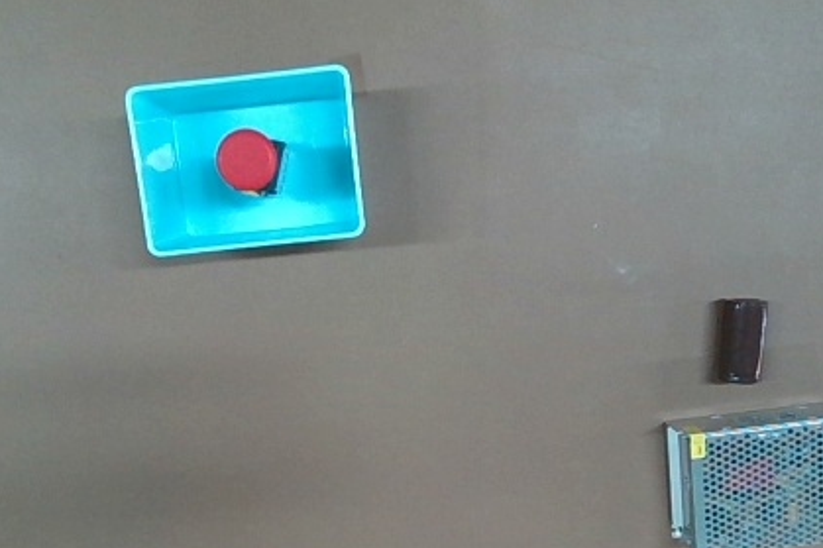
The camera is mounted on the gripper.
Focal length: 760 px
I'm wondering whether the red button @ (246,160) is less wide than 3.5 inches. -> yes
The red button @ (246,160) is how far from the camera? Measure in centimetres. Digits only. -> 48.7
